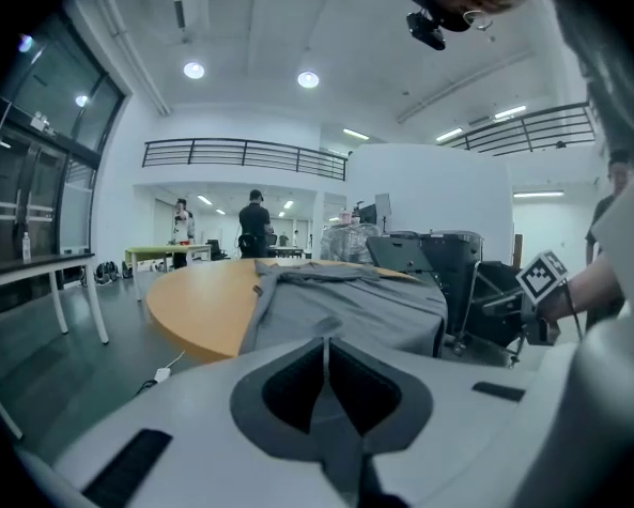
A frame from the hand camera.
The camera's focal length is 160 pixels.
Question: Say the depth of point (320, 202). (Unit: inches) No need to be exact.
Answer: It's 178 inches away.

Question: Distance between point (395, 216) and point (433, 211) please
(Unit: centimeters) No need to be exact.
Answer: It's about 80 centimeters.

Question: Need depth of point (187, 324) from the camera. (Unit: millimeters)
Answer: Depth: 201 millimeters.

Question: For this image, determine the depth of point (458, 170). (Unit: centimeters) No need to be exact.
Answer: 167 centimeters from the camera.

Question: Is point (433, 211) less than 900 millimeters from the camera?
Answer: Nope.

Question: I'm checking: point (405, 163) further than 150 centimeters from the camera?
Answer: Yep.

